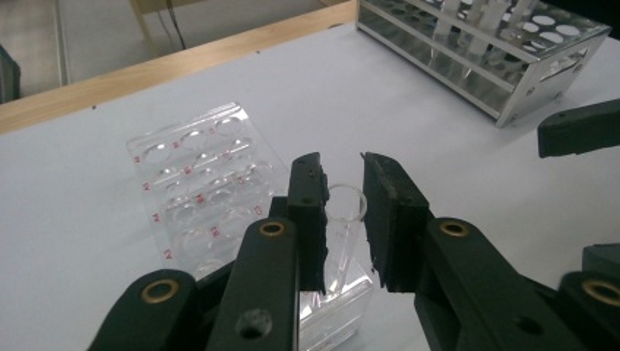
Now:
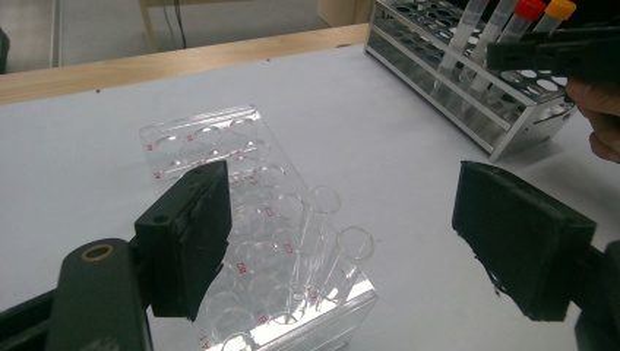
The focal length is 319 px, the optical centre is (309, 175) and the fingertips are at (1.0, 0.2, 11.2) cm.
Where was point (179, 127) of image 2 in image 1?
[165, 135]
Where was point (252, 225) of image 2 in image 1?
[242, 227]
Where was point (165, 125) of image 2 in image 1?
[152, 134]
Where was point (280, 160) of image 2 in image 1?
[267, 156]
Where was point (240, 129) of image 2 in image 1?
[226, 129]
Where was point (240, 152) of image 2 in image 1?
[227, 154]
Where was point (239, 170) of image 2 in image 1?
[228, 171]
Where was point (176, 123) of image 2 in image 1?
[163, 131]
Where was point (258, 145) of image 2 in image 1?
[245, 143]
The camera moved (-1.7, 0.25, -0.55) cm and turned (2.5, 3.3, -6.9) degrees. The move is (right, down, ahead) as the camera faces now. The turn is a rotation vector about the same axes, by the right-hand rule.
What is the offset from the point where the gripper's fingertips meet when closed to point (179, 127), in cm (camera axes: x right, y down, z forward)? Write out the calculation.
Same point in image 1: (165, 135)
Lens distortion: small
With the camera's turn undone = (165, 135) rotated by (-2.5, -3.3, 6.9) degrees = (148, 130)
Shift in x = 148 - 179 = -31 px
Pixels from centre = 148 - 309 = -161 px
Depth = (focal length * move right - pixels from centre * move ahead) / shift = (319 * (-1.7) - (-161) * (-0.55)) / (-31) = (-542.3 - 88.55) / (-31) = -630.85 / (-31) = 20.4 cm
Right of the camera = (x - centre x) * depth / focal length = (179 - 309) * 20.4 / 319 = -8.3 cm
Down from the camera = (y - centre y) * depth / focal length = (127 - 175) * 20.4 / 319 = -3.1 cm
From the fingertips = (right, down, depth) - fingertips = (-8.3, -3.1, 20.4) - (1.0, 0.2, 11.2) = (-9.3, -3.3, 9.2) cm
Would closing now pinch that exact spot? no
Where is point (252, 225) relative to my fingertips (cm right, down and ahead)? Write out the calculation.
Same point in image 1: (242, 227)
Lens distortion: small
With the camera's turn undone = (242, 227) rotated by (-2.5, -3.3, 6.9) degrees = (215, 232)
Shift in x = 215 - 252 = -37 px
Pixels from centre = 215 - 309 = -94 px
Depth = (focal length * move right - pixels from centre * move ahead) / shift = (319 * (-1.7) - (-94) * (-0.55)) / (-37) = (-542.3 - 51.7) / (-37) = -594 / (-37) = 16.1 cm
Right of the camera = (x - centre x) * depth / focal length = (252 - 309) * 16.1 / 319 = -2.9 cm
Down from the camera = (y - centre y) * depth / focal length = (225 - 175) * 16.1 / 319 = 2.5 cm
From the fingertips = (right, down, depth) - fingertips = (-2.9, 2.5, 16.1) - (1.0, 0.2, 11.2) = (-3.9, 2.3, 4.9) cm
Would closing now pinch that exact spot? no
